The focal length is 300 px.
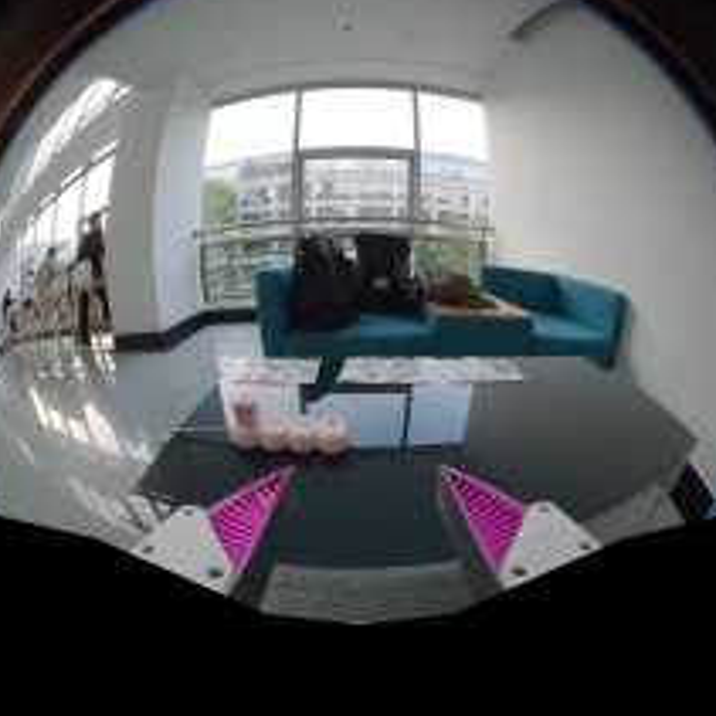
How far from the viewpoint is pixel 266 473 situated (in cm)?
40.1

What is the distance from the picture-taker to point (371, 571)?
254mm

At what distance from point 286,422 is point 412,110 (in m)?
3.524

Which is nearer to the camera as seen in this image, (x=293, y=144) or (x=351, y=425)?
(x=351, y=425)

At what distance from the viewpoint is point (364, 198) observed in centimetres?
284.4

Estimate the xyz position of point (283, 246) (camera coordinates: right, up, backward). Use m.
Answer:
(-0.797, 1.190, -2.940)

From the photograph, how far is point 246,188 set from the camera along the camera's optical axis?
2.753 metres

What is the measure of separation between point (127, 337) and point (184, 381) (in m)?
1.339

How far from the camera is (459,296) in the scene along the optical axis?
1185 millimetres

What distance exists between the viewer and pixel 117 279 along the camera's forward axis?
210.8cm

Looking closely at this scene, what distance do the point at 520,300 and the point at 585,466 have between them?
1.535 meters

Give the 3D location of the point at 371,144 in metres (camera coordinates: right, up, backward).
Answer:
(0.141, 2.310, -2.595)

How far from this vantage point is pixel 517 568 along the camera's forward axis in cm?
6.1

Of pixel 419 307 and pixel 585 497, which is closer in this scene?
pixel 585 497

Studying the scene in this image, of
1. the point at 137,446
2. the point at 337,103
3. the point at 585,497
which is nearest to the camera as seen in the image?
the point at 585,497

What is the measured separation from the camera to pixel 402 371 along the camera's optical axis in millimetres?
739

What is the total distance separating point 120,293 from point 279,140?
2.354m

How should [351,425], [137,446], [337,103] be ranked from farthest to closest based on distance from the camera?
[337,103]
[137,446]
[351,425]

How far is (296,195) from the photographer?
110.13 inches

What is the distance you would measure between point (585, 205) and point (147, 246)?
11.294ft

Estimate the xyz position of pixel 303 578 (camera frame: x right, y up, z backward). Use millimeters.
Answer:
(-58, -233, -244)

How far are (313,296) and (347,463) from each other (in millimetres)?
800

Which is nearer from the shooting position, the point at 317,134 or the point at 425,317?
the point at 425,317
